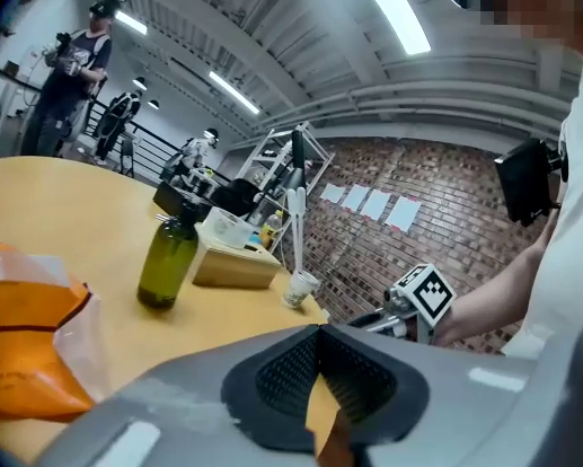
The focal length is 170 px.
<question>Quick one: depth of the spot at pixel <403, 240>? A rough figure will do.</question>
<answer>1186mm</answer>
<question>Any idea how far the spot at pixel <430, 168> is from the spot at pixel <442, 282>? A rough figure will do.</question>
<answer>1605mm</answer>
<question>How far back from the lens is the spot at pixel <254, 200>? A rough figure will do.</question>
<answer>1690mm</answer>
